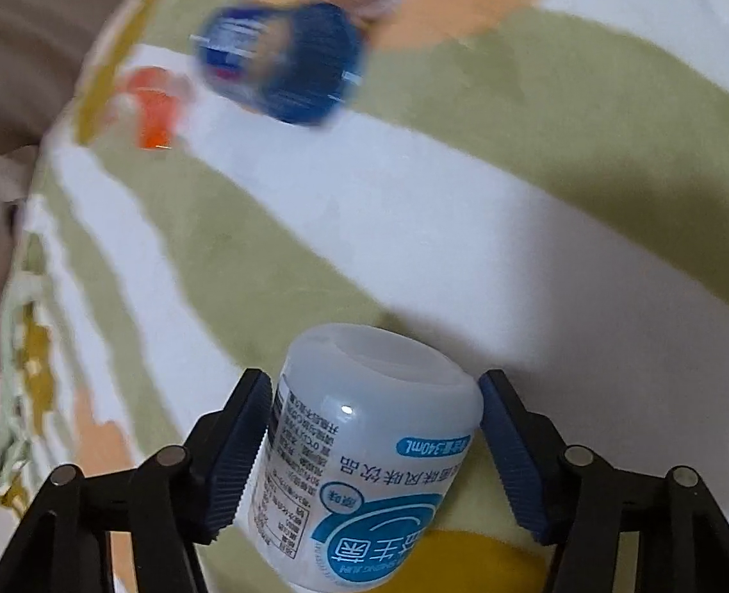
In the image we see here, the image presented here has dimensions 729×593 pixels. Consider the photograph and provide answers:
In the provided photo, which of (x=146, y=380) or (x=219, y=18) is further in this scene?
(x=146, y=380)

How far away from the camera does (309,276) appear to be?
0.18 m

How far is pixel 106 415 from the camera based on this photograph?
31.9 cm

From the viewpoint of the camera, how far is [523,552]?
0.11 meters

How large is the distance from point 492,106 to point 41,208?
705 millimetres

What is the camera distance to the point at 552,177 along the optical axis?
0.12 m

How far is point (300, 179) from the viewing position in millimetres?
193

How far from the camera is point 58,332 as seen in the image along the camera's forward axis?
0.45 meters

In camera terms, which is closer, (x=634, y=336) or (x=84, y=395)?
(x=634, y=336)

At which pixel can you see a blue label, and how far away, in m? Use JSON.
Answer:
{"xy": [373, 540], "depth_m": 0.094}

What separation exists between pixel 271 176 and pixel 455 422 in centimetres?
16.6

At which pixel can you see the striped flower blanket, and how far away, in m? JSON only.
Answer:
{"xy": [532, 238], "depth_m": 0.122}

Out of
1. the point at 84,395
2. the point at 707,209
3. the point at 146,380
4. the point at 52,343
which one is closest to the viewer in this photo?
the point at 707,209

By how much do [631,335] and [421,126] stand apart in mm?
113

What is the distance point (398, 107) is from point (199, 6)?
0.26 meters

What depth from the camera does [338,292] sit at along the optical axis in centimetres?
17.0

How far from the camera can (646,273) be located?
0.10 metres

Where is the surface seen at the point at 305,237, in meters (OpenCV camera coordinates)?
(-0.028, -0.028, 0.186)

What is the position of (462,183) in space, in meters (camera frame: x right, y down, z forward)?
(0.036, -0.042, 0.139)
